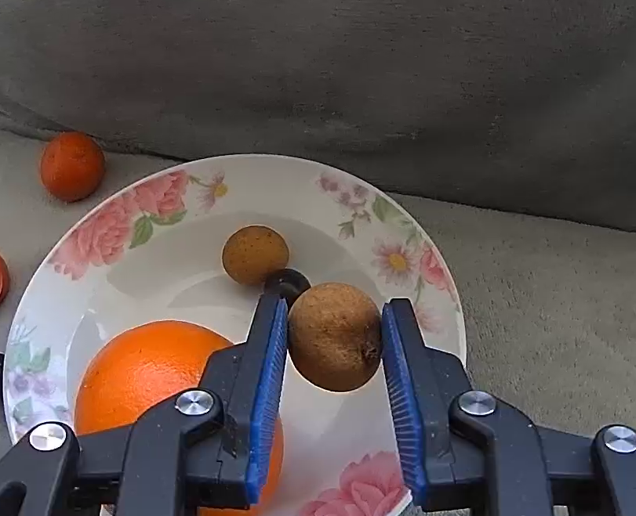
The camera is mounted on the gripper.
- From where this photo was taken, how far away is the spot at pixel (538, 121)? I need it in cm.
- 18.1 centimetres.
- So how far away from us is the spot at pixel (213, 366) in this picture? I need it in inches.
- Somewhere near 3.9 inches.
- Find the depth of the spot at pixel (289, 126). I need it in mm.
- Roughly 235 millimetres from the viewpoint.
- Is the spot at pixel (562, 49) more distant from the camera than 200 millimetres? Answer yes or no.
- No
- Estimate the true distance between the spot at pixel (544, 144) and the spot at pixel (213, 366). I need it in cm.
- My estimate is 16.6 centimetres.
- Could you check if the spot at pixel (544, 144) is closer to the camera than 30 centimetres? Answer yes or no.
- Yes
